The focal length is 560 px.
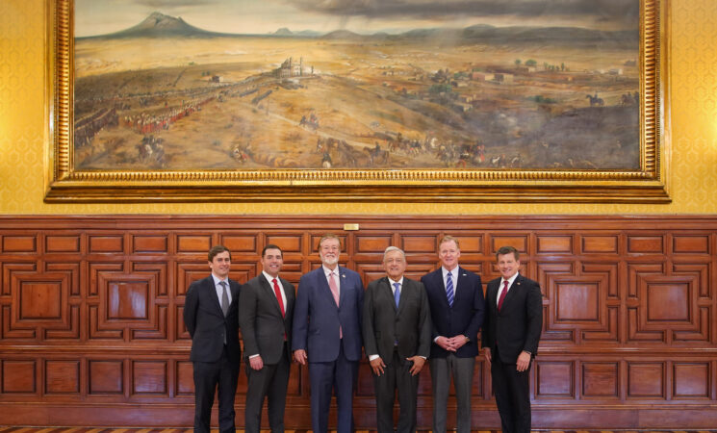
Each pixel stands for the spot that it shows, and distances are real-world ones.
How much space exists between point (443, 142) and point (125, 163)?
3.05 metres

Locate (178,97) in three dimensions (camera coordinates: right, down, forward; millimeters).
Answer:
(-1730, -1142, 5340)

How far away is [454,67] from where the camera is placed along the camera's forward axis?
5.29m

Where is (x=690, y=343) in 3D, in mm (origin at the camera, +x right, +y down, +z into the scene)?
(3058, 1174, 5117)

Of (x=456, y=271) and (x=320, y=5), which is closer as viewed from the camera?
(x=456, y=271)

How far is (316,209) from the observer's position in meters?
5.25

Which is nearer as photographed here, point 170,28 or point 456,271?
point 456,271

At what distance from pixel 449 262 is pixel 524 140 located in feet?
5.35

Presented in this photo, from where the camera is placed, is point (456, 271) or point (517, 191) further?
point (517, 191)

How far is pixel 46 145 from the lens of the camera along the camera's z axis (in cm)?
534

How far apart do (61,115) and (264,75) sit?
2.00 m

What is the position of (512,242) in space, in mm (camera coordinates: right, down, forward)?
(1425, 245, 5141)

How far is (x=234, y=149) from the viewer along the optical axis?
5.30 m

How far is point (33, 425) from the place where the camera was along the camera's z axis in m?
5.17

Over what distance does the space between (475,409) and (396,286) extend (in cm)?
162

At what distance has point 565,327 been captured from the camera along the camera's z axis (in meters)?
5.12

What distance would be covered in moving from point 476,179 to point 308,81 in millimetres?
1852

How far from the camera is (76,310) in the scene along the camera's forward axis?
206 inches

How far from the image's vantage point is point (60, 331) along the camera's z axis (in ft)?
17.2

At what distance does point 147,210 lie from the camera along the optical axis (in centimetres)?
529

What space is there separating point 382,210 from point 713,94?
3282mm
